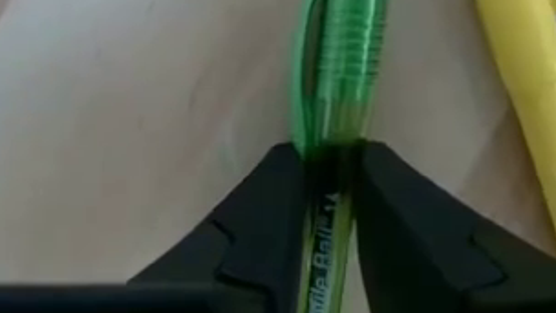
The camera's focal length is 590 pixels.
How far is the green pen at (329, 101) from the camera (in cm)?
9.2
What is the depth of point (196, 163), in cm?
9.4
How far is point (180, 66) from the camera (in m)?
0.09
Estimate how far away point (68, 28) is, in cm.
9.4
